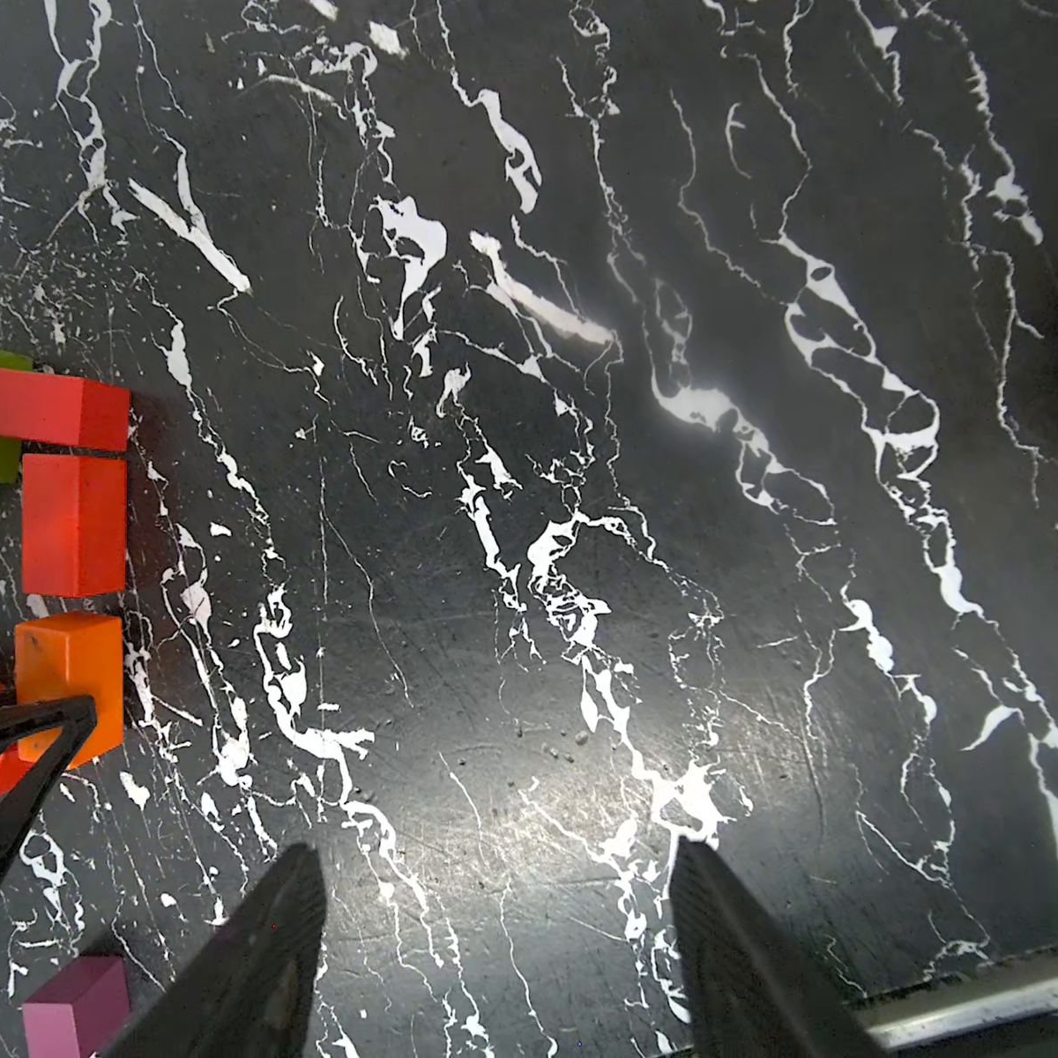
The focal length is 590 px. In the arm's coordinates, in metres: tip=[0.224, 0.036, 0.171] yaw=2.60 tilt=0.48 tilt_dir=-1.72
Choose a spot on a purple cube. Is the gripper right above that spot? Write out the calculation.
Purple cube: at (76, 1011)
Where the gripper would land: (581, 653)
Offset right in the image: about -0.230 m
Offset up in the image: about -0.162 m
Image right, in the arm's axes = (cos(yaw), sin(yaw)) = (cos(2.60), sin(2.60)) = (-0.857, 0.516)
Image up, in the arm's axes = (-sin(yaw), cos(yaw)) = (-0.516, -0.857)
Move = offset right * image right + offset up * image up = -0.230 * (-0.857, 0.516) + (-0.162) * (-0.516, -0.857) = (0.281, 0.020) m
Goal = tip + move = (0.224, 0.036) + (0.281, 0.020) = (0.505, 0.056) m
Length of the move = sqrt(0.281^2 + 0.020^2) = 0.282 m
Lined up (within 0.02 m)? 0.282 >= 0.02, so no
